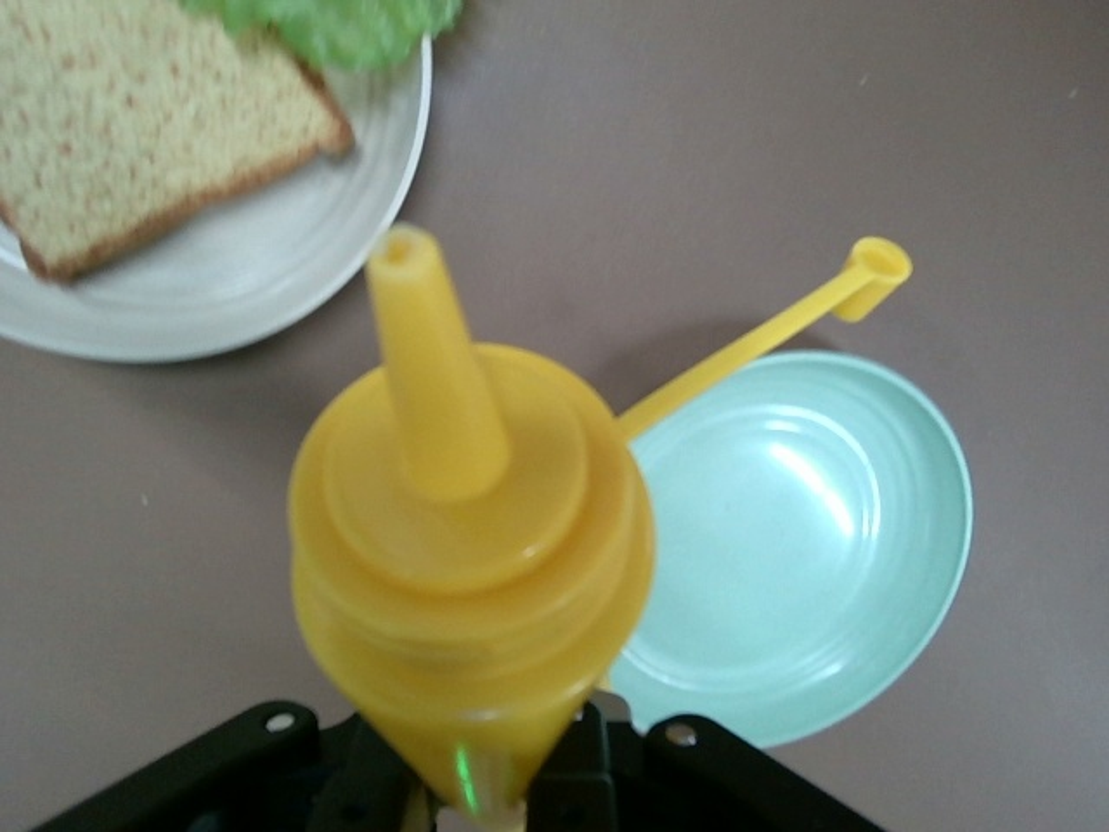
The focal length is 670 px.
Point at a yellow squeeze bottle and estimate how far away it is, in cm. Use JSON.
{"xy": [472, 527], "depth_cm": 8.2}
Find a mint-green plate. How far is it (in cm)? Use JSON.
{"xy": [810, 481], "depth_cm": 32.1}
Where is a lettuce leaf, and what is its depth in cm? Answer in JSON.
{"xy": [330, 33], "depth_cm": 20.6}
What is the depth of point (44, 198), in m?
0.216
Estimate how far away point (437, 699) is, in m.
0.087
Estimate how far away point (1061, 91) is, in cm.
29.6
